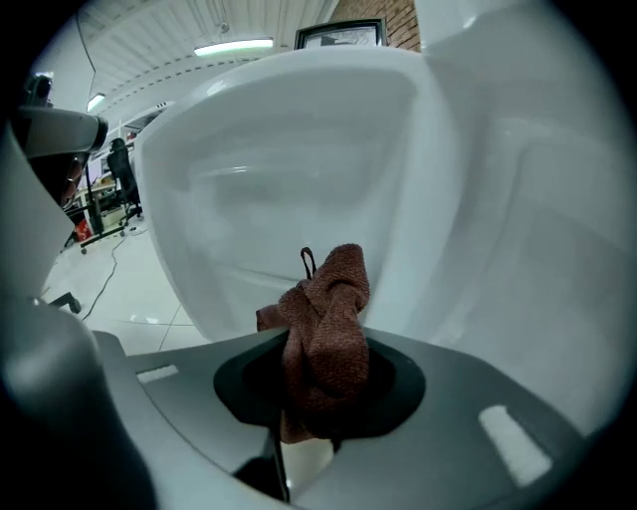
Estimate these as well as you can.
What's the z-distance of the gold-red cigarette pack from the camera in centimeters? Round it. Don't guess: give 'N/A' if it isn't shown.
N/A
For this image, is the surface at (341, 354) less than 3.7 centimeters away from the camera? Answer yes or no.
No.
